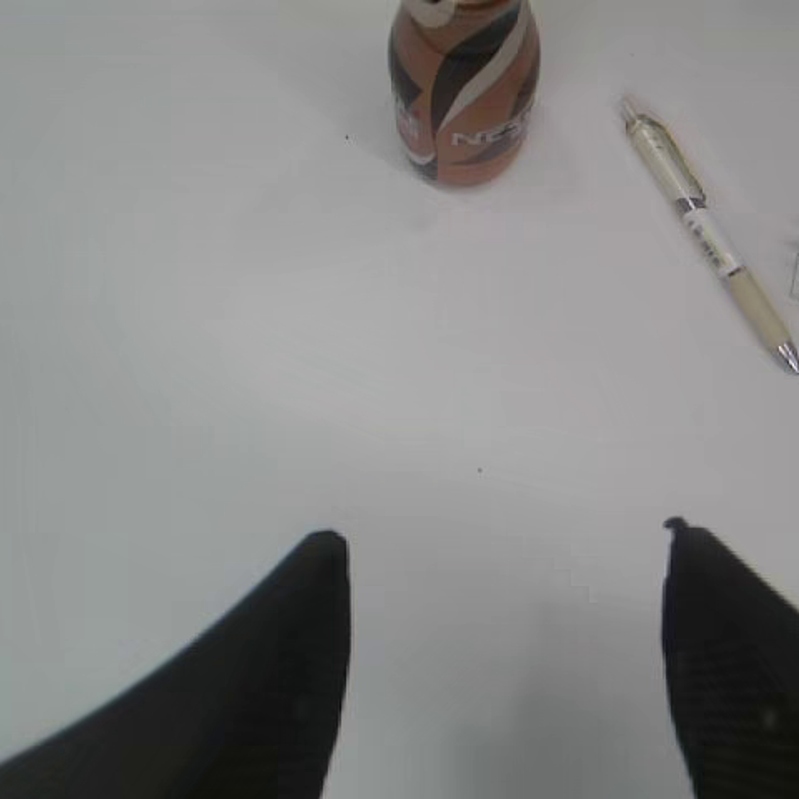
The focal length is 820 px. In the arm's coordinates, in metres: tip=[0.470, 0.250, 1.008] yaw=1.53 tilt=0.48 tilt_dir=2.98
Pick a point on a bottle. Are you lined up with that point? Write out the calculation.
Bottle: at (463, 54)
Where the gripper would land: (462, 505)
Error right in the picture: about -0.005 m
Error up in the picture: about 0.152 m
Picture right, in the arm's axes = (cos(yaw), sin(yaw)) = (cos(1.53), sin(1.53)) = (0.041, 0.999)
Picture up, in the arm's axes = (-sin(yaw), cos(yaw)) = (-0.999, 0.041)
Move = error right * picture right + error up * picture up = -0.005 * (0.041, 0.999) + 0.152 * (-0.999, 0.041) = (-0.152, 0.001) m
Target = tip + move = (0.470, 0.250) + (-0.152, 0.001) = (0.318, 0.251) m
Distance to move = sqrt((-0.152)^2 + 0.001^2) = 0.152 m
Lined up (within 0.02 m)? 0.152 >= 0.02, so no
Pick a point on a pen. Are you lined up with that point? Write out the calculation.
Pen: at (648, 132)
Where the gripper would land: (462, 505)
Error right in the picture: about 0.082 m
Error up in the picture: about 0.170 m
Picture right, in the arm's axes = (cos(yaw), sin(yaw)) = (cos(1.53), sin(1.53)) = (0.041, 0.999)
Picture up, in the arm's axes = (-sin(yaw), cos(yaw)) = (-0.999, 0.041)
Move = error right * picture right + error up * picture up = 0.082 * (0.041, 0.999) + 0.170 * (-0.999, 0.041) = (-0.166, 0.089) m
Target = tip + move = (0.470, 0.250) + (-0.166, 0.089) = (0.304, 0.339) m
Distance to move = sqrt((-0.166)^2 + 0.089^2) = 0.188 m
Lined up (within 0.02 m)? 0.188 >= 0.02, so no
